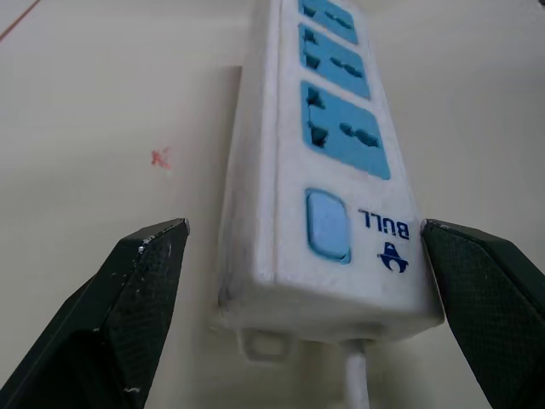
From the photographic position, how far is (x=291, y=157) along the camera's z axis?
0.320 ft

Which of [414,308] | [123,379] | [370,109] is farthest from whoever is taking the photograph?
[370,109]

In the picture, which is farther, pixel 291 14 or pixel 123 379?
pixel 291 14

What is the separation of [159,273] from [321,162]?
0.055m

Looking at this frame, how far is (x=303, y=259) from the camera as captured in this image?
8.0cm

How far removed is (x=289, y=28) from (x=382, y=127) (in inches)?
2.25

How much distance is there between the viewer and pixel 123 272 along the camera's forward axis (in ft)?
0.215

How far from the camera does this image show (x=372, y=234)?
0.308 feet

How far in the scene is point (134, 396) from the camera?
0.213 feet

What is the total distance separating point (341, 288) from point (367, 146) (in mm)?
58

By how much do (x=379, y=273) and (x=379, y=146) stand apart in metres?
0.053

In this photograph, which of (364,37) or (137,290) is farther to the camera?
(364,37)

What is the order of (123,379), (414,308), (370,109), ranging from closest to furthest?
(123,379), (414,308), (370,109)

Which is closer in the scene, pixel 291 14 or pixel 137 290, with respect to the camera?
pixel 137 290

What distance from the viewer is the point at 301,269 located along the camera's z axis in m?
0.078

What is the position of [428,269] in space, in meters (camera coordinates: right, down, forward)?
(0.044, 0.018, 0.093)

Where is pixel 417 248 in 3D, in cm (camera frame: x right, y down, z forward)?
(4.2, 1.2, 9.7)

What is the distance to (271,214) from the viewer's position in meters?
0.085

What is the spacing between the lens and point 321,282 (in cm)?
7.8

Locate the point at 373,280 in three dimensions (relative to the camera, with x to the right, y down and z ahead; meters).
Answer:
(0.025, 0.019, 0.085)

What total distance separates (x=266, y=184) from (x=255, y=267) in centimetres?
2.4

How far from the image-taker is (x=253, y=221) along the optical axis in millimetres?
87

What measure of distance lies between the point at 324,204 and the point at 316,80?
0.059 m
